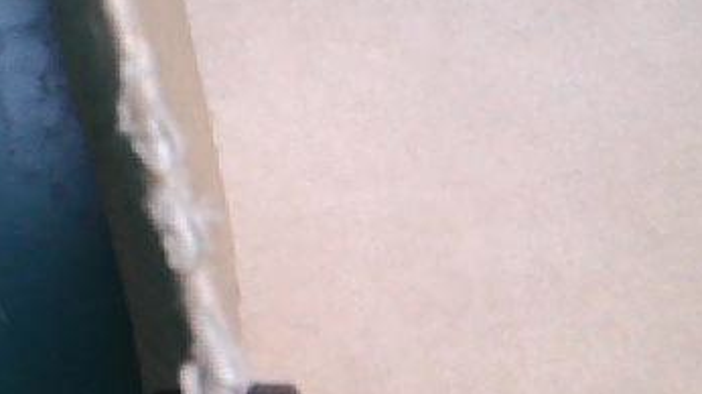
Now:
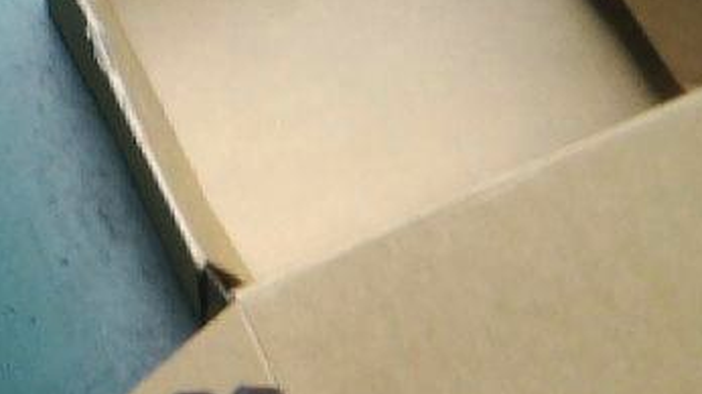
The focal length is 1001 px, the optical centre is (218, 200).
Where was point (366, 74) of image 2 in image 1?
[685, 250]
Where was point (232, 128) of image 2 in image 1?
[368, 336]
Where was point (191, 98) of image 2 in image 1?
[293, 246]
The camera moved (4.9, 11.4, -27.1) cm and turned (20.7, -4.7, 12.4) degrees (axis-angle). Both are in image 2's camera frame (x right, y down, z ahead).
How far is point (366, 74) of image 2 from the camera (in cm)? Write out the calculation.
In image 1: (685, 250)
Lens distortion: small
Without the rotation = (685, 250) rotated by (-20.7, 4.7, -12.4) degrees = (869, 516)
Disparity in x = 869 − 366 = 503 px
Pixels from centre = 869 − 218 = 651 px
Depth = (focal length × move right − pixels from centre × move ahead) ÷ disparity = (1001 × 4.9 − 651 × (-27.1)) ÷ 503 = (4904.9 − (-17642.1)) ÷ 503 = 22547 ÷ 503 = 44.8 cm
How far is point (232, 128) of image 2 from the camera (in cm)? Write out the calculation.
In image 1: (368, 336)
Lens distortion: small
Without the rotation = (368, 336) rotated by (-20.7, 4.7, -12.4) degrees = (549, 693)
Disparity in y = 693 − 128 = 565 px
Pixels from centre = 693 − 200 = 493 px
Depth = (focal length × move down − pixels from centre × move ahead) ÷ disparity = (1001 × 11.4 − 493 × (-27.1)) ÷ 565 = (11411.4 − (-13360.3)) ÷ 565 = 24771.7 ÷ 565 = 43.8 cm
